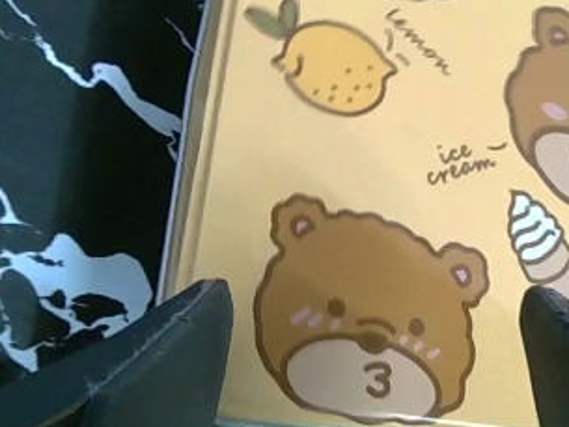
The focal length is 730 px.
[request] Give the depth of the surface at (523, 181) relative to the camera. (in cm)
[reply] 20.6 cm
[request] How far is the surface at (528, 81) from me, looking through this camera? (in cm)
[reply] 22.0 cm
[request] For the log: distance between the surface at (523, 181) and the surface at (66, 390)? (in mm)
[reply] 152 mm
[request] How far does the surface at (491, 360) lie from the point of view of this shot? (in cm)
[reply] 18.4 cm
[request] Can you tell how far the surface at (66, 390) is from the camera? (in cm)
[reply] 9.2 cm
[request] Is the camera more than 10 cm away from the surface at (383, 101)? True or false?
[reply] True
